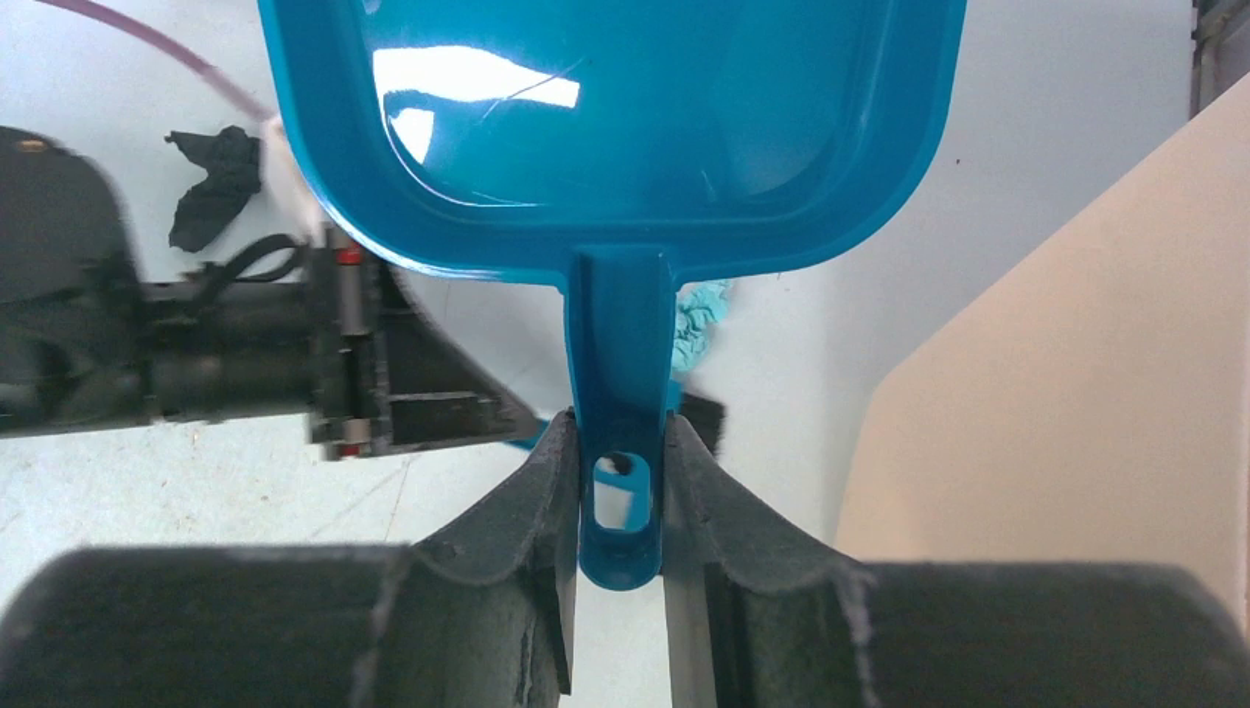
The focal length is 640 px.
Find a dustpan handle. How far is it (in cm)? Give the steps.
Location: (618, 298)
Edges: (577, 418), (664, 418)
Apparent size = 664 - 577 = 87 px
Physical size ≈ 1.8 cm
Distance = focal length * physical size / apparent size = 640 * 1.8 / 87 = 13.2 cm
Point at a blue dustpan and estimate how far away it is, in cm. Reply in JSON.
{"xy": [605, 148], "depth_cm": 12.8}
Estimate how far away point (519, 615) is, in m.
0.063
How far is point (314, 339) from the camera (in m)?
0.256
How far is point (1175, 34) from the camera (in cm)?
44.4
